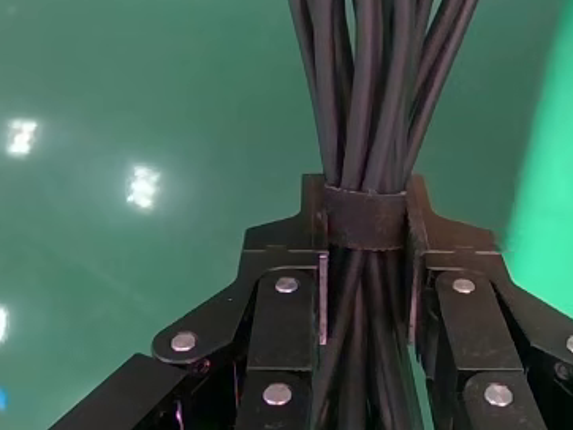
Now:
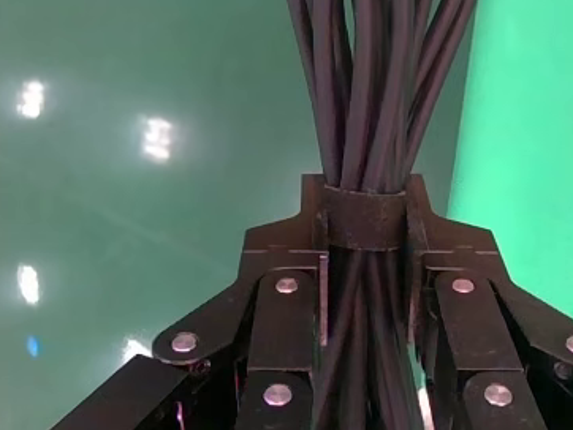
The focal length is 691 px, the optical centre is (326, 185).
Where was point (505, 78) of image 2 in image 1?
[553, 215]
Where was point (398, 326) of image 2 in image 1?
on the gripper
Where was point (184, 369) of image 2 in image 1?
on the gripper
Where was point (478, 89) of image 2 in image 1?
[524, 222]
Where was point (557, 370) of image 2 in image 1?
on the gripper
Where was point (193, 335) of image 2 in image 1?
on the gripper
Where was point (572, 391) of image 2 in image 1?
on the gripper
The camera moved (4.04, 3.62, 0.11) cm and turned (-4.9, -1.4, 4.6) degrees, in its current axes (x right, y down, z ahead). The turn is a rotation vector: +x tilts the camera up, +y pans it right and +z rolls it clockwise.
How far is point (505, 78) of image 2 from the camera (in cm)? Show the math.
Match in image 1: (553, 215)
Lens distortion: small
Corrected for the turn = (553, 215) rotated by (4.9, 1.4, -4.6) degrees = (571, 137)
Parallax in x = 571 - 505 = 66 px
Pixels from centre = 571 - 326 = 245 px
Depth = (focal length × move right - pixels from centre × move ahead) / parallax = (691 × 4.04 - 245 × 0.11) / 66 = (2791.64 - 26.95) / 66 = 2764.69 / 66 = 41.9 cm
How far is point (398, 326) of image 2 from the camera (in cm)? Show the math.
Match in image 1: it moves with the camera, so can't triangulate
Depth ≈ 15.0 cm
